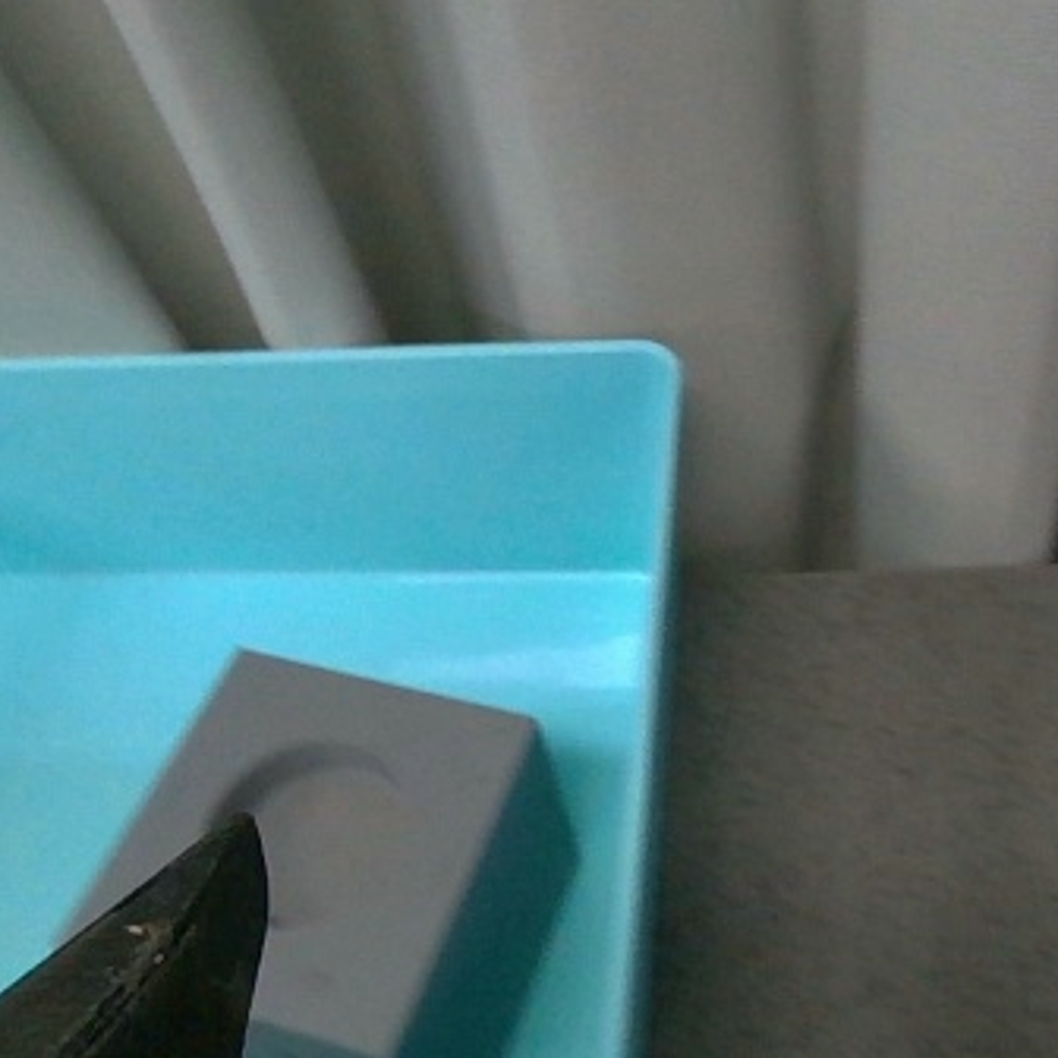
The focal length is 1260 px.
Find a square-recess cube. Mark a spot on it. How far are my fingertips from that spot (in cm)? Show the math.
Where the fingertips would meet: pixel (753, 851), depth ≈ 10.0 cm
Square-recess cube: pixel (404, 804), depth ≈ 30.7 cm
Ahead = object depth − fingertip depth = 30.7 − 10.0 = 20.7 cm
Right of the fingertips ≈ -6.9 cm
Down from the fingertips ≈ 3.5 cm
Total distance = √(ahead² + right² + down²) = √(20.7² + (-6.9)² + 3.5²) = 22.1 cm
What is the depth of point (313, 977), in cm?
27.9
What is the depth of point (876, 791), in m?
0.39
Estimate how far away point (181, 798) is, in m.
0.31
